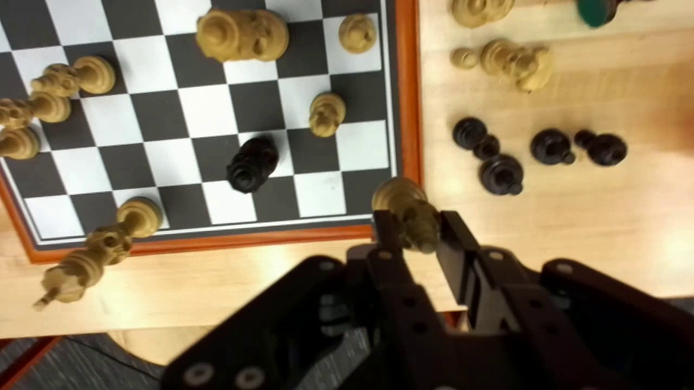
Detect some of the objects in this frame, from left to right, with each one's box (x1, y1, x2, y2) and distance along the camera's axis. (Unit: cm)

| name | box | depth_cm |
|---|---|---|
| chessboard | [0, 0, 421, 263] | 29.9 |
| black chess piece | [227, 138, 279, 193] | 26.6 |
| black chess piece | [453, 117, 487, 150] | 32.4 |
| black chess piece | [473, 134, 500, 161] | 32.8 |
| black chess piece | [479, 154, 524, 195] | 33.2 |
| black chess piece | [530, 128, 575, 165] | 32.7 |
| black chess piece | [574, 129, 627, 166] | 30.5 |

